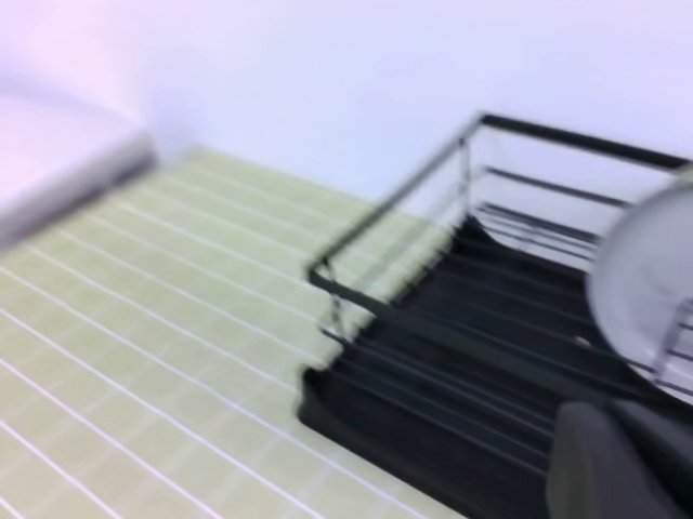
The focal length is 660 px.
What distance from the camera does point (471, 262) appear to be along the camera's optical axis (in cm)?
64.5

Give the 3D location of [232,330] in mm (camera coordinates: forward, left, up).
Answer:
(577, 90, -45)

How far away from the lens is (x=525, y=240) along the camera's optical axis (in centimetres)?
66.9

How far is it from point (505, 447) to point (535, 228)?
284 mm

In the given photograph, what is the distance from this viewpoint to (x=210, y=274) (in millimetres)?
642

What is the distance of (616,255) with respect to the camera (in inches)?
19.79

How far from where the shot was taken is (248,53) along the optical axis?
722 mm

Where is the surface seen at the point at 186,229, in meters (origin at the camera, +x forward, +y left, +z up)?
(0.704, 0.158, 0.052)

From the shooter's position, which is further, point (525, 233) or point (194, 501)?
point (525, 233)

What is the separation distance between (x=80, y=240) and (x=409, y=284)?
1.144 ft

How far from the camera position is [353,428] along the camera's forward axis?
1.573ft

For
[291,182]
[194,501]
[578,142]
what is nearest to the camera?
[194,501]

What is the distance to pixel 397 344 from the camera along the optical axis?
556 mm

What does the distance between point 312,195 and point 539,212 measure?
25.0 cm

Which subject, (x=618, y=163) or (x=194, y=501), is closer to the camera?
(x=194, y=501)

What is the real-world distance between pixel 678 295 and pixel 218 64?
535 millimetres

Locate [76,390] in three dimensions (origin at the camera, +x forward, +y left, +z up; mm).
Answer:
(526, 205, -89)

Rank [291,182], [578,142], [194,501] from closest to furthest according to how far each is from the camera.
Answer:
[194,501], [578,142], [291,182]

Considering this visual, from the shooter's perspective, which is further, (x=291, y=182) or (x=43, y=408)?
(x=291, y=182)

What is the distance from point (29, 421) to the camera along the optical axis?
0.503 meters

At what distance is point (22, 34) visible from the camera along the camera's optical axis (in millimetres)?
926

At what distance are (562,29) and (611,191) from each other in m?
0.156

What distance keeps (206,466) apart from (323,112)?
0.406 meters
